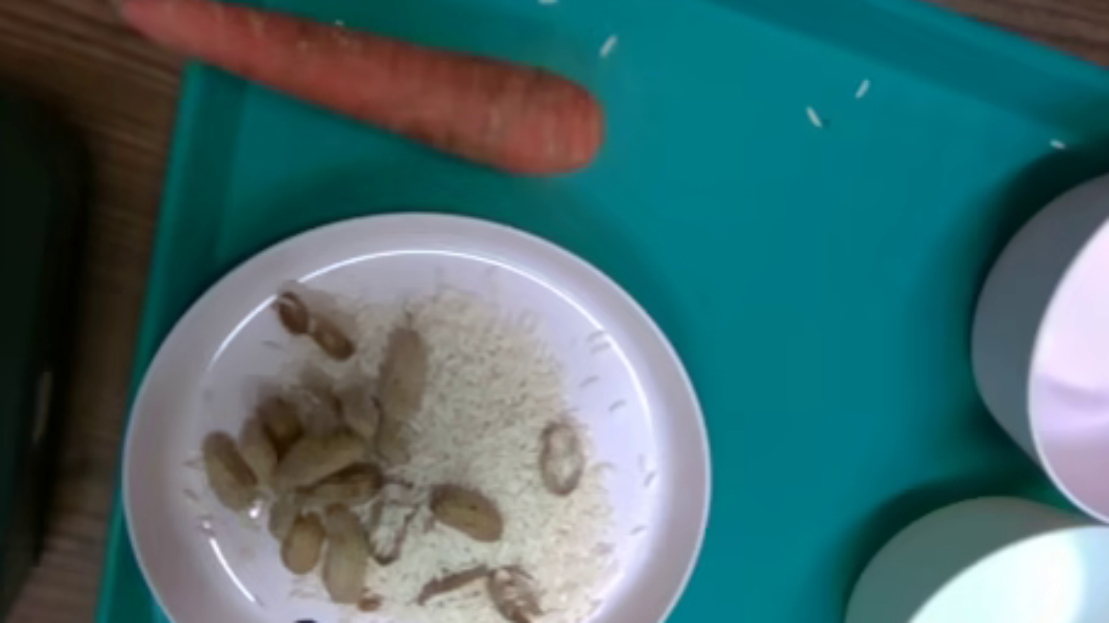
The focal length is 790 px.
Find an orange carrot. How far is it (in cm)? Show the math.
Location: (507, 115)
Edge pixels: (152, 40), (601, 136)
Apparent size = √((601 − 152)² + (136 − 40)²) = 459 px
True size ≈ 12.0 cm
Distance = focal length × true size / apparent size = 790 × 12.0 / 459 = 20.7 cm
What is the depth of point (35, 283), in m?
0.217
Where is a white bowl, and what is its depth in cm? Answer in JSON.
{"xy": [1032, 614], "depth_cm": 30.5}
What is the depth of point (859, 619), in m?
0.278
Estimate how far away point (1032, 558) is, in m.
0.294
